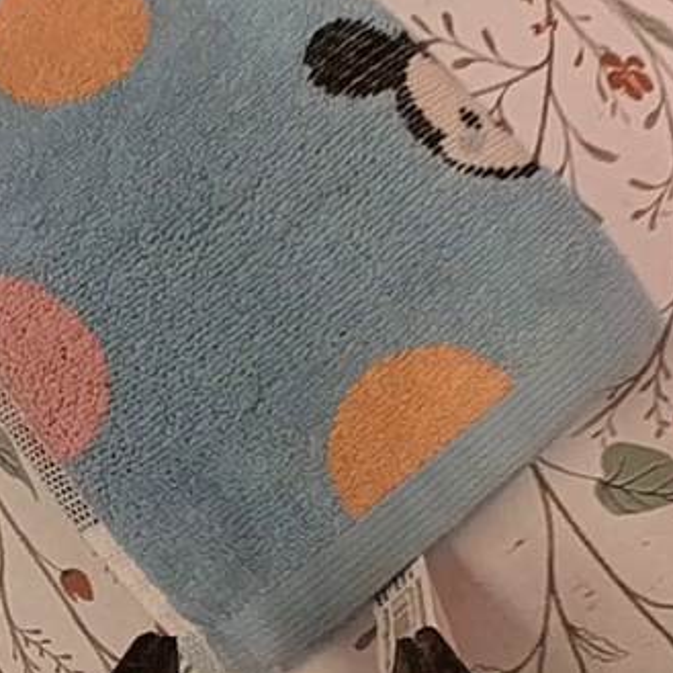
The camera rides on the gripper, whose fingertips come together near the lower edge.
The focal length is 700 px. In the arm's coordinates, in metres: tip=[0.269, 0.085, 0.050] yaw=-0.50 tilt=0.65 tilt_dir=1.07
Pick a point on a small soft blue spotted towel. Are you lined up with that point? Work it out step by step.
Small soft blue spotted towel: pixel (277, 293)
Spot straight below the gripper: (284, 604)
Error right in the image ≈ 0.000 m
Error up in the image ≈ 0.065 m
Image right, in the arm's axes = (cos(yaw), sin(yaw)) = (cos(-0.50), sin(-0.50)) = (0.878, -0.479)
Image up, in the arm's axes = (-sin(yaw), cos(yaw)) = (0.479, 0.878)
Move = error right × image right + error up × image up = 0.000 × (0.878, -0.479) + 0.065 × (0.479, 0.878) = (0.031, 0.057) m
New position = tip + move = (0.269, 0.085) + (0.031, 0.057) = (0.300, 0.142) m
Distance to move = √(0.031² + 0.057²) = 0.065 m
Lined up (within 0.02 m)? 0.065 ≥ 0.02, so no
